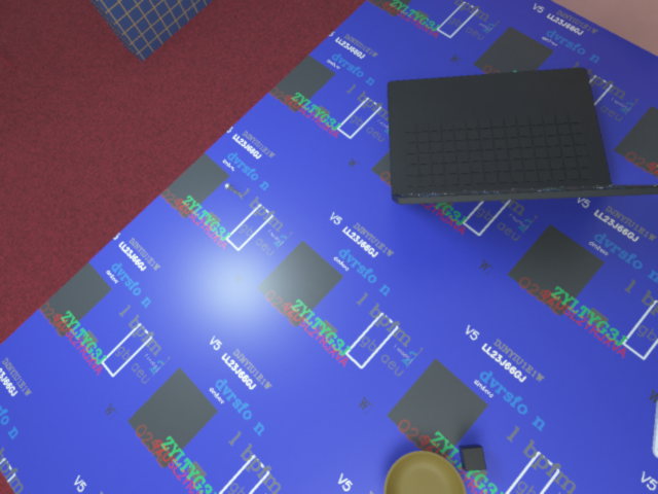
1. The laptop seen at (x=498, y=139) is it farther from camera than the block seen at (x=472, y=457)? True or false?
true
2. Tell me which of the point at (x=496, y=177) and the point at (x=421, y=57) sits nearer to the lens.
the point at (x=496, y=177)
3. Check whether the distance from the camera to the point at (x=181, y=142) is below 100 in. True or false?
true
4. Measure the laptop seen at (x=498, y=139) to the block seen at (x=472, y=457), straight line. [inches]
17.7 in
5. i need the depth for the point at (x=521, y=177)
[inches]
24.6 in
6. Check which of the point at (x=247, y=7) and the point at (x=392, y=173) is farther from the camera.
the point at (x=247, y=7)
7. Let me know whether the point at (x=42, y=164) is farther from the camera than 80 in. True or false?
false
